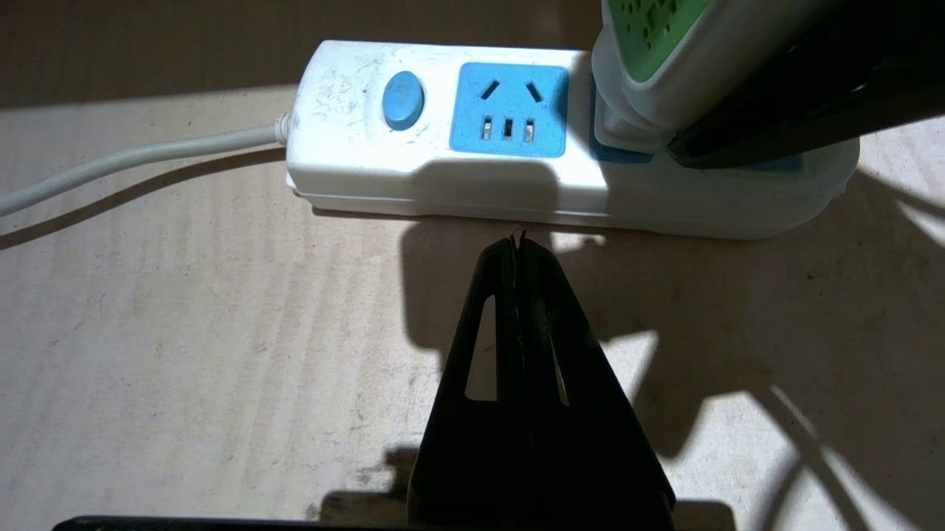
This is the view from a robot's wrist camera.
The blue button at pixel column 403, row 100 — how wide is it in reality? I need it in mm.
Close to 13mm.
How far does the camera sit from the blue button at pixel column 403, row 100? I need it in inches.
That's 5.5in.
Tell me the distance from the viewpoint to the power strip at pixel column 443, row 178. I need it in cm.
Looks like 14.1cm.
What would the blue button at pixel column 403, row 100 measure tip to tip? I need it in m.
It comes to about 0.018m.
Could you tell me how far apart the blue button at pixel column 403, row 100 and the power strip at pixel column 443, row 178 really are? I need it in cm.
About 2.5cm apart.
